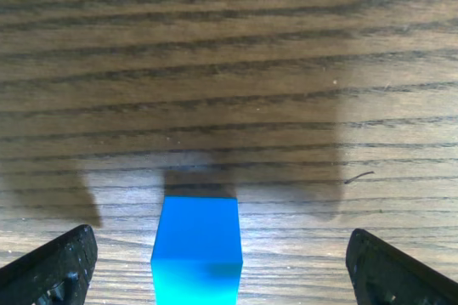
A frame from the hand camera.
Please report the left/right offset of the blue cube from the gripper.
left 0.6 cm
